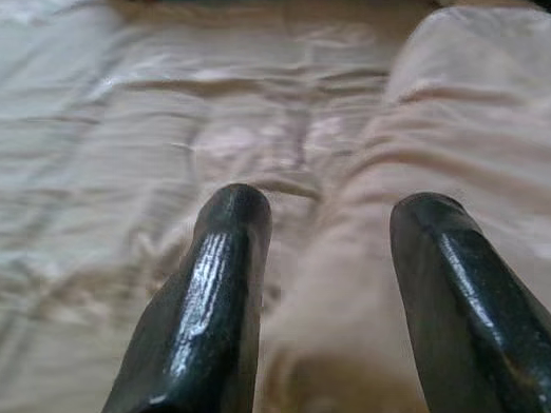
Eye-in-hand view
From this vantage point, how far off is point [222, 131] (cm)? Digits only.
56.6

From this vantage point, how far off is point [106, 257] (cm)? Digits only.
41.9

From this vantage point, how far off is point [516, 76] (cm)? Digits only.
42.6

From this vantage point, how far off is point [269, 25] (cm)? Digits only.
75.6

